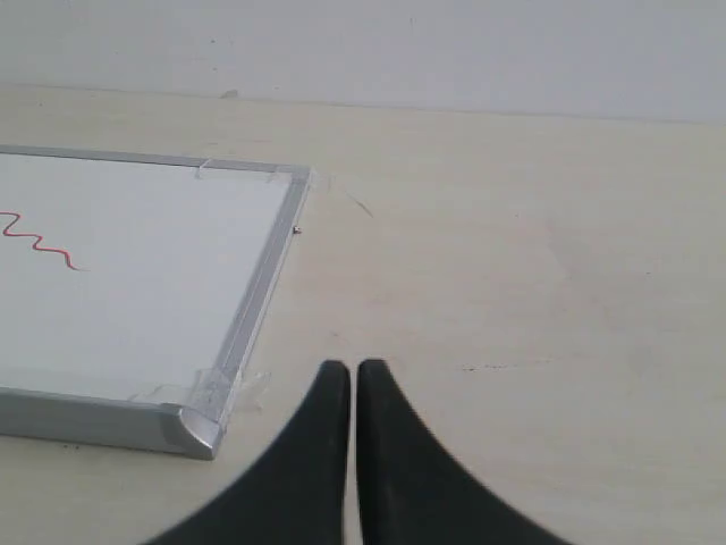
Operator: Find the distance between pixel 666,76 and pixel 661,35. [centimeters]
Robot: 4.6 cm
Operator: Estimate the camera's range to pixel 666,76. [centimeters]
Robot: 59.7 cm
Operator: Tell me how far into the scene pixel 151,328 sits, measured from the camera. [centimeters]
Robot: 36.1 cm
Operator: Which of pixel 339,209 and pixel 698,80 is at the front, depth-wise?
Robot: pixel 339,209
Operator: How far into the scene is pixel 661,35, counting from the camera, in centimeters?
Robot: 57.1 cm
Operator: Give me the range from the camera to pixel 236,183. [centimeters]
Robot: 51.0 cm
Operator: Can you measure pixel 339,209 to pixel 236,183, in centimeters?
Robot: 10.3 cm
